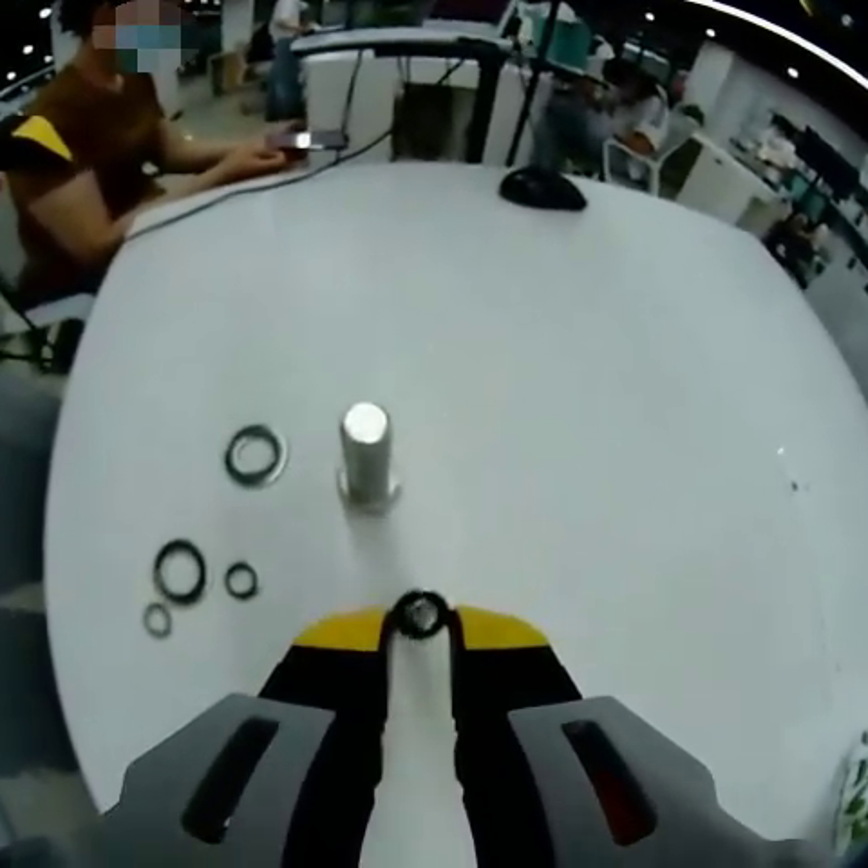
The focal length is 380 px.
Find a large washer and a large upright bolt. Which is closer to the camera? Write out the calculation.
Large washer: at (254, 454), depth ≈ 19.8 cm
Large upright bolt: at (362, 454), depth ≈ 14.1 cm
Compare the depths: 14.1 < 19.8
Closer: large upright bolt
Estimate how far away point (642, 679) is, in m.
0.153
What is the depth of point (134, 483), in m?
0.183
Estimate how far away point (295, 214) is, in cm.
30.8
